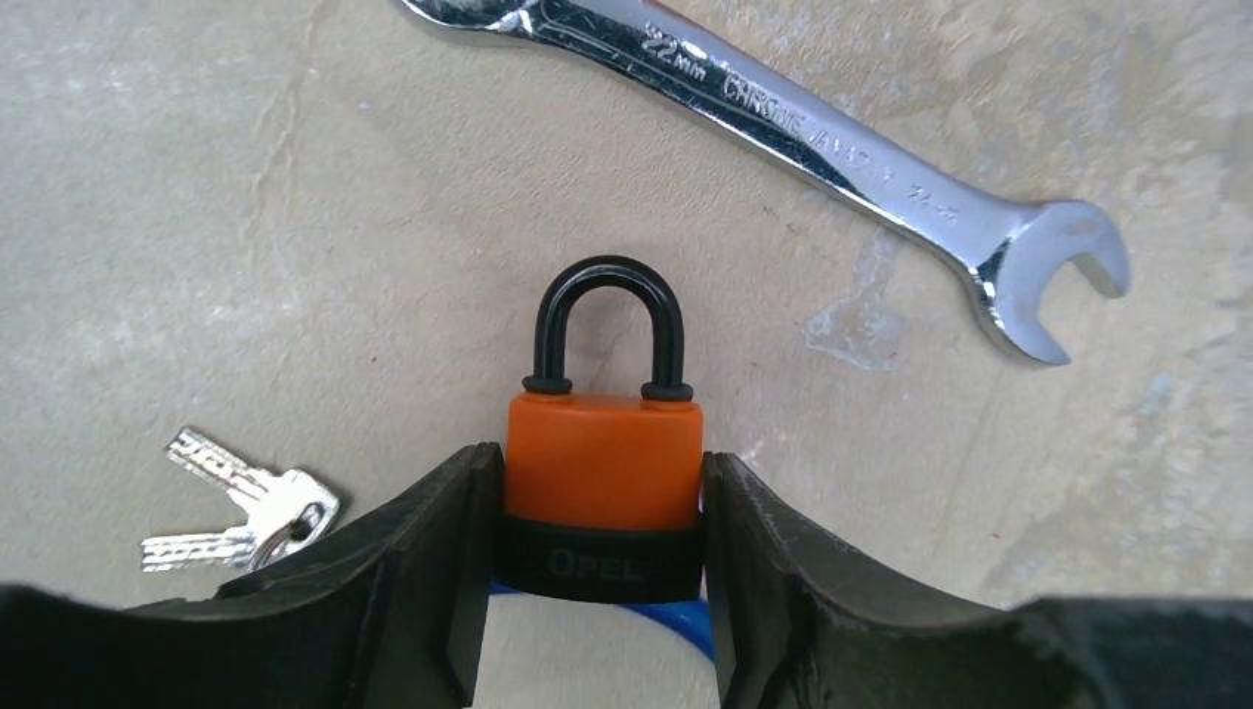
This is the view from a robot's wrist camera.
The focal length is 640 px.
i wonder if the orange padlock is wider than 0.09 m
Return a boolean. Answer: False
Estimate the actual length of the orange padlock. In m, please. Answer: 0.070
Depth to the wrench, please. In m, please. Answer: 0.177
